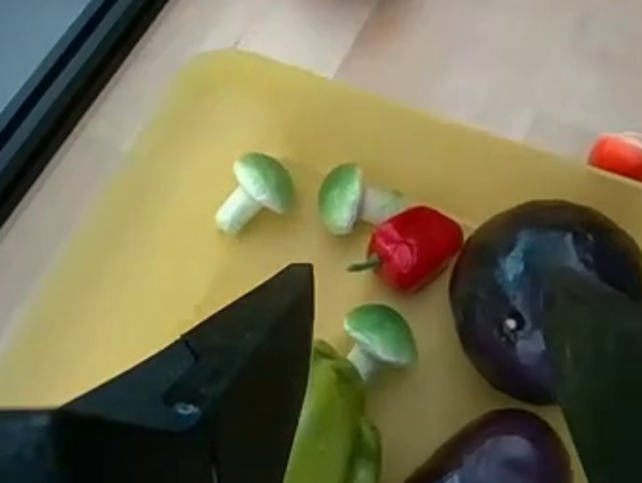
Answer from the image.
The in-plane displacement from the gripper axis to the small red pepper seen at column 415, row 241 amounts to 0.3 cm to the right and 4.3 cm down.
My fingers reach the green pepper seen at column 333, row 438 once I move 2.4 cm to the left, 7.5 cm down and 4.5 cm forward.
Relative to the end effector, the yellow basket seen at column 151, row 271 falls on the left.
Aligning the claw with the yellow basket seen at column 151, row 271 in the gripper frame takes 10.6 cm to the left and 6.6 cm down.
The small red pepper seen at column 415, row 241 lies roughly 12.0 cm from the fingertips.
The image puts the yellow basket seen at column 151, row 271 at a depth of 25.5 cm.
